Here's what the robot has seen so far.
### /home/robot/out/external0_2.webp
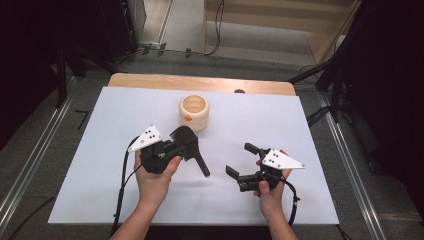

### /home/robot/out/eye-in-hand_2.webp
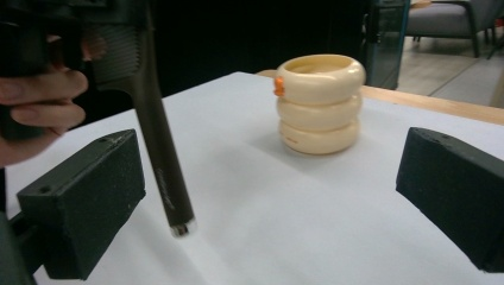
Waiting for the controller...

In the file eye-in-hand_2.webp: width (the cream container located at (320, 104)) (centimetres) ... 9
